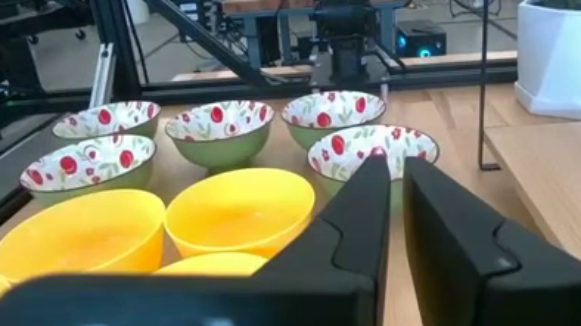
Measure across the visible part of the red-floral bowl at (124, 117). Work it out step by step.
True size ≈ 13.3 cm
Edge pixels: (56, 123), (158, 119)
Size in the image = √((158 - 56)² + (123 - 119)²) = 102 px
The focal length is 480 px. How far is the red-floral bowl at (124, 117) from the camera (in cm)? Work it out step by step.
Depth = focal length · true size / size in the image = 480 · 13.3 / 102 = 62.6 cm
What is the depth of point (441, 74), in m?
0.82
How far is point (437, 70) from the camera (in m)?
0.85
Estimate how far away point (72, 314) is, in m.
0.03
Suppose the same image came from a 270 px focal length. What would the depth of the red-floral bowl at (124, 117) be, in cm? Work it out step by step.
Depth = focal length · true size / size in the image = 270 · 13.3 / 102 = 35.2 cm
